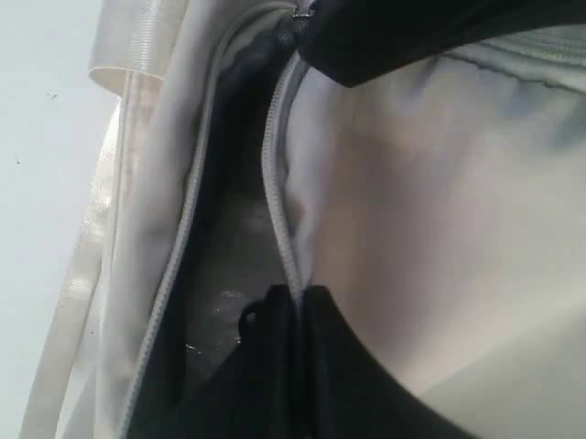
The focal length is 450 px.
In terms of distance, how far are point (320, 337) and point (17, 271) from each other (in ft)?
0.88

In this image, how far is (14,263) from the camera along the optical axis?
289 millimetres

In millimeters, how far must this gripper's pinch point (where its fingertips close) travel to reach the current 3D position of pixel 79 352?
220

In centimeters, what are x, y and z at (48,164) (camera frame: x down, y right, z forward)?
(-2.2, -15.4, 28.8)

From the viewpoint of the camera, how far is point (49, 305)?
0.926 ft

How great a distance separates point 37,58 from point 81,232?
118 millimetres

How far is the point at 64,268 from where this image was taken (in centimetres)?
28.3

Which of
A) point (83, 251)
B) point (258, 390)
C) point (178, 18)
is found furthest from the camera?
point (83, 251)

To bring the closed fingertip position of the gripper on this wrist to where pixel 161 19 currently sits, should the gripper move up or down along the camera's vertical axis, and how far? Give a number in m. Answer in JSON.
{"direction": "up", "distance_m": 0.086}

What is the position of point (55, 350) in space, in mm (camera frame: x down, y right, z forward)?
(94, -146, 281)

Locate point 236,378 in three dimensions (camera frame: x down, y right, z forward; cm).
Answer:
(3.0, -0.9, 7.5)

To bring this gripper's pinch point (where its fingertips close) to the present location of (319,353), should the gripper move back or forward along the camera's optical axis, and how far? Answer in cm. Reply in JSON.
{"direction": "back", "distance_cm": 3.5}

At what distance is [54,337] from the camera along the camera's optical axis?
0.921ft

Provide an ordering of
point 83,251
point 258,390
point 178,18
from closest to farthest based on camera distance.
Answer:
point 258,390 < point 178,18 < point 83,251

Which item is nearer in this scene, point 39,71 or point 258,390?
point 258,390

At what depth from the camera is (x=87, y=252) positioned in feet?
0.93

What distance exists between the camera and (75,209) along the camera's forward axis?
11.15 inches

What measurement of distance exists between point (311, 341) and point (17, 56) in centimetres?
30.4

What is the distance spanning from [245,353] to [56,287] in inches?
9.56

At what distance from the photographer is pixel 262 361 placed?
0.08 metres

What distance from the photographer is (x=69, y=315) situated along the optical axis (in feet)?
0.92

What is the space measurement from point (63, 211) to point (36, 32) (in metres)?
0.12

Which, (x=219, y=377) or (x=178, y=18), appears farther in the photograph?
(x=178, y=18)

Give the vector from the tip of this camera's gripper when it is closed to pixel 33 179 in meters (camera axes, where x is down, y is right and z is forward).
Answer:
(-0.044, -0.166, 0.170)

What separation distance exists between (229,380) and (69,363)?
0.825 ft

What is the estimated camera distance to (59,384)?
28.0 centimetres

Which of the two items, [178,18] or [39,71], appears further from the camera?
[39,71]
